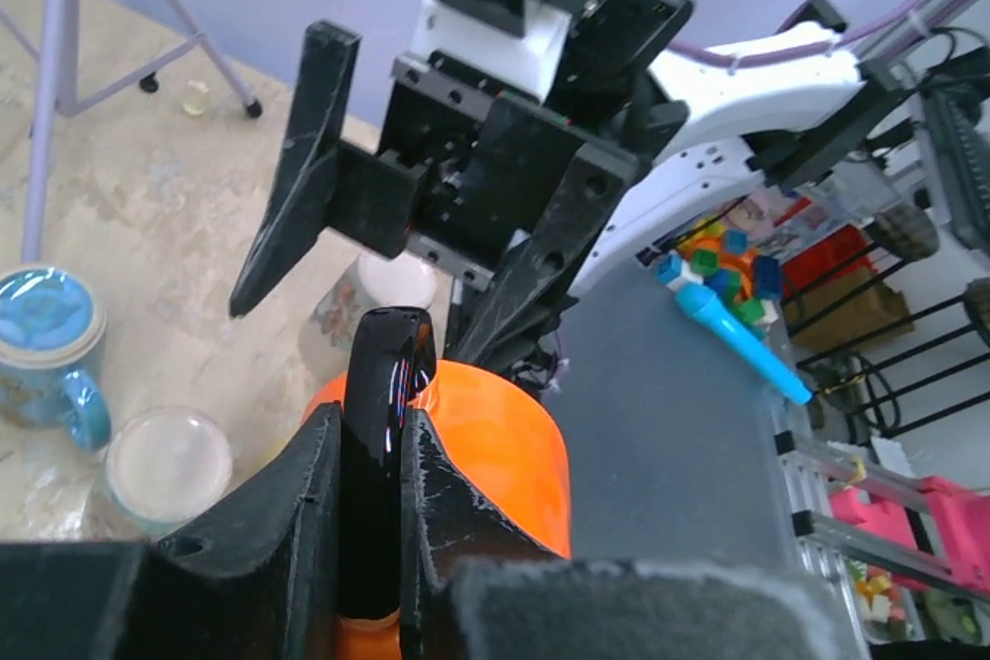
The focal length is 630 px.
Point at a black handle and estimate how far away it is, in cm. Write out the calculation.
Position in the image: (394, 340)
Opposite edges: (352, 618), (401, 307)
Apparent size = √((401 − 352)² + (618 − 307)²) = 315 px
Real size ≈ 7.2 cm
Depth = focal length × real size ÷ apparent size = 630 × 7.2 ÷ 315 = 14.4 cm
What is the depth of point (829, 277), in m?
2.34
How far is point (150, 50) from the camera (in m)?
0.74
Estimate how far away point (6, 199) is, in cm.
57.1
